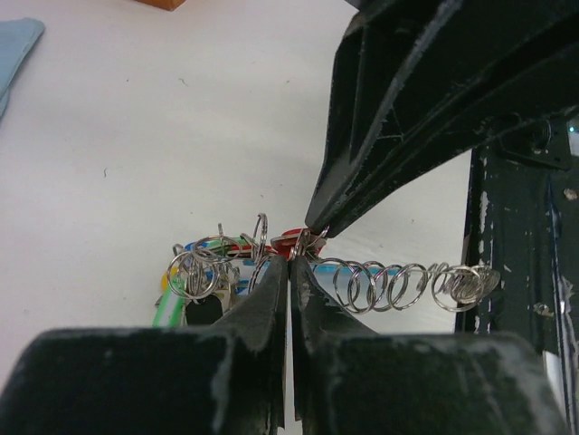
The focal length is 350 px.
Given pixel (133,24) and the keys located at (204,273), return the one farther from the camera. pixel (133,24)
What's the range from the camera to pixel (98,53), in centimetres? 39.0 centimetres
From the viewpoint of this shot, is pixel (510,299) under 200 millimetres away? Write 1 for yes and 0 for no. 0
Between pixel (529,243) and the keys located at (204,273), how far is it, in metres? 0.273 metres
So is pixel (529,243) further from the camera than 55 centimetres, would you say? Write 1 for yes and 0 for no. 0
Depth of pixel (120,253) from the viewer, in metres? 0.261 metres
